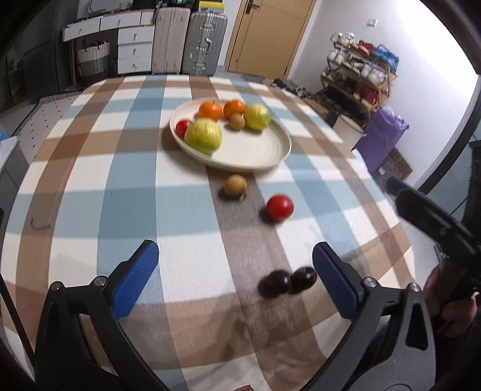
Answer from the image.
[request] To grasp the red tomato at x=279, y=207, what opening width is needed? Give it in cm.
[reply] about 3.0 centimetres
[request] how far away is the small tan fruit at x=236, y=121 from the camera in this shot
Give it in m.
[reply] about 0.295 metres
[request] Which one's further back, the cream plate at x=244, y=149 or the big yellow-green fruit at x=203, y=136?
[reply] the cream plate
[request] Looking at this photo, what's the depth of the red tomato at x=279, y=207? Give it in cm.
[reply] about 19.8 centimetres
